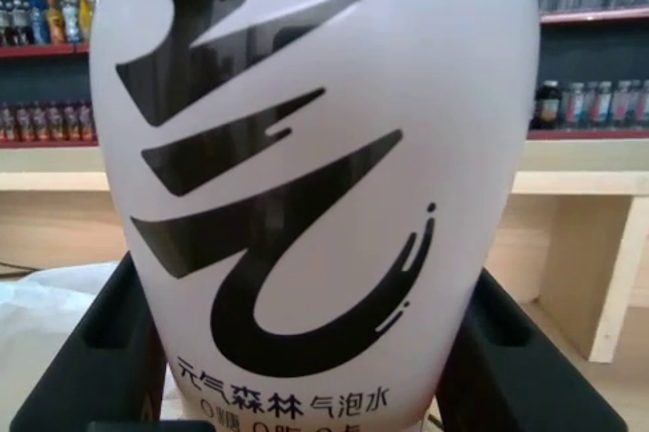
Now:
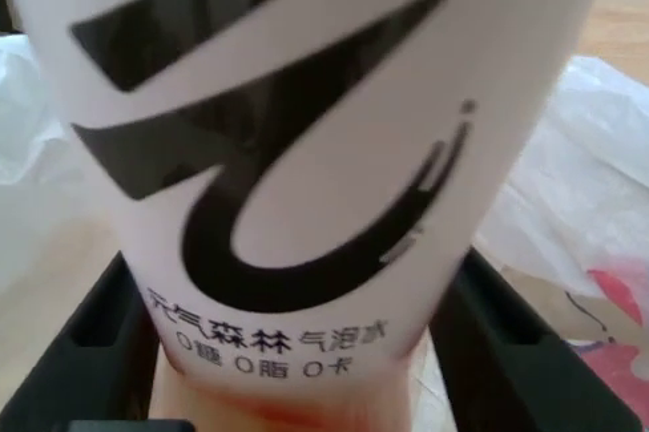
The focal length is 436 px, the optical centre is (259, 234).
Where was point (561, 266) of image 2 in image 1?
hidden
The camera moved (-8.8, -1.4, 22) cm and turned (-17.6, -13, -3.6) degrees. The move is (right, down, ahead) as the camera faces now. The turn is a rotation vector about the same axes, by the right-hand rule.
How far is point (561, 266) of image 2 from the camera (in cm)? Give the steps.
Match in image 1: hidden, so can't triangulate
Depth ~ 16.3 cm
